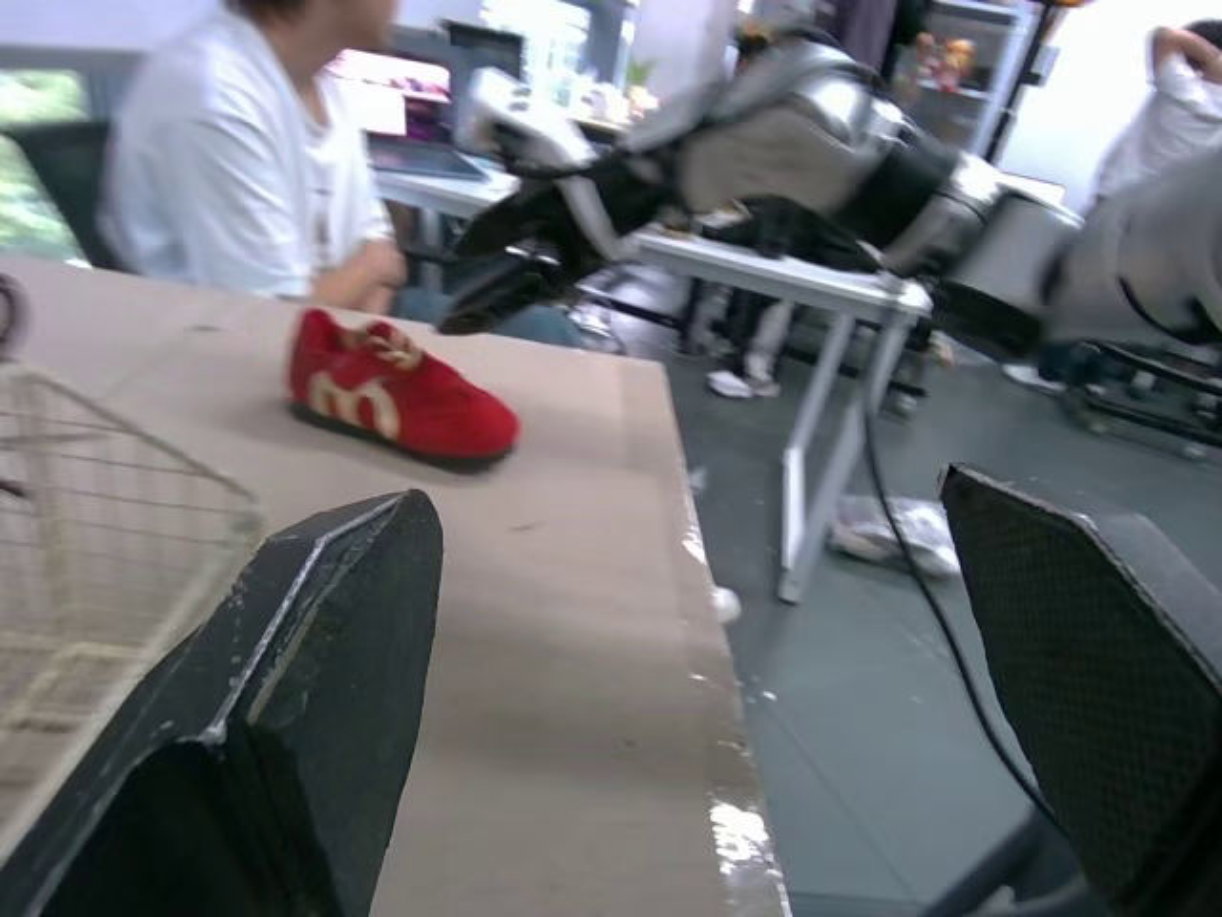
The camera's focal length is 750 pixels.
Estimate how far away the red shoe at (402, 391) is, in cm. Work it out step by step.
Physical span ≈ 14.9 cm
Endpoints: (293, 354), (517, 430)
Apparent span = √((517 − 293)² + (430 − 354)²) = 237 px
Depth = focal length × physical span / apparent span = 750 × 14.9 / 237 = 47.2 cm
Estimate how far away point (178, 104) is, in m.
0.804
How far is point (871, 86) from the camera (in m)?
0.335
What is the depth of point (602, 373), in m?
0.663
